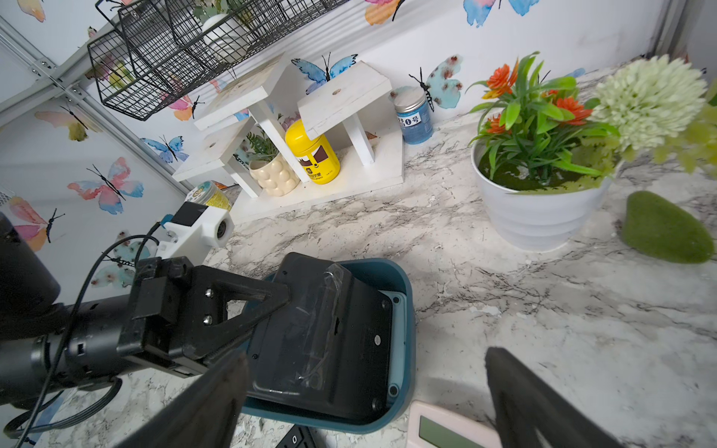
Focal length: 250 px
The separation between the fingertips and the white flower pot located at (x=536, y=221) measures 24 cm.
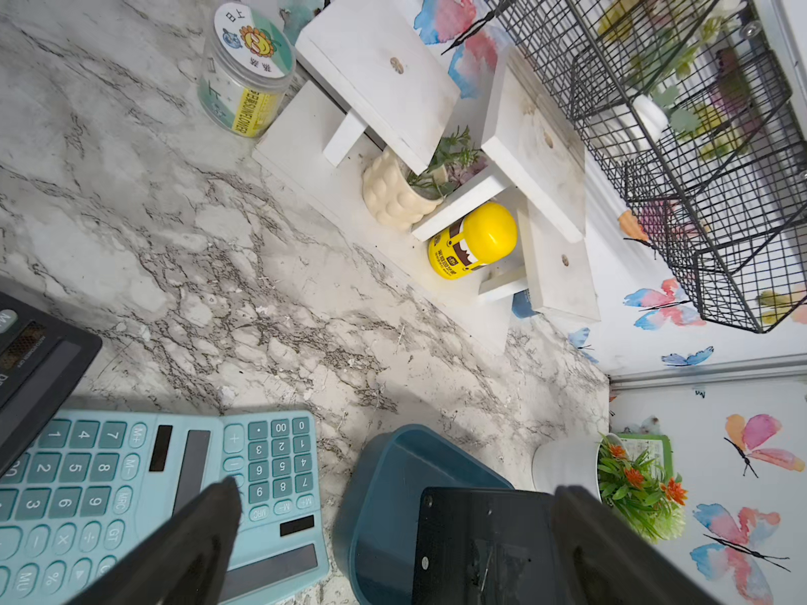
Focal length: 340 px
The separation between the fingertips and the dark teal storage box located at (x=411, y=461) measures 37 cm.
